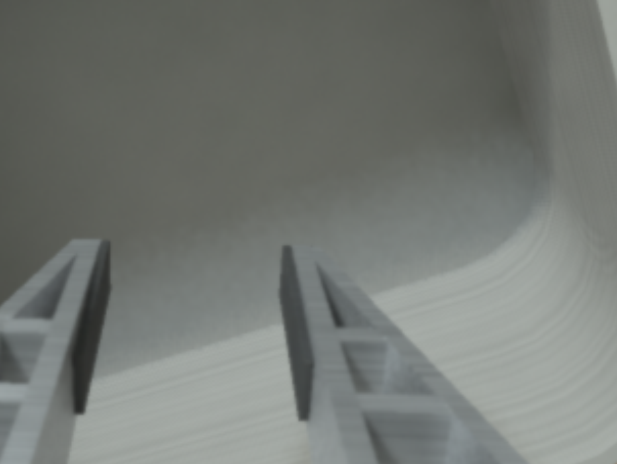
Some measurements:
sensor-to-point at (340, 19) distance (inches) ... 8.9
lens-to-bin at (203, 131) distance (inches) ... 9.4
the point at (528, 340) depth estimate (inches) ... 8.9
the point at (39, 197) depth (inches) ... 9.6
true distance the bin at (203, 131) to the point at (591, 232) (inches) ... 4.2
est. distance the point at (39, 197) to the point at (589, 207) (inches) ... 6.1
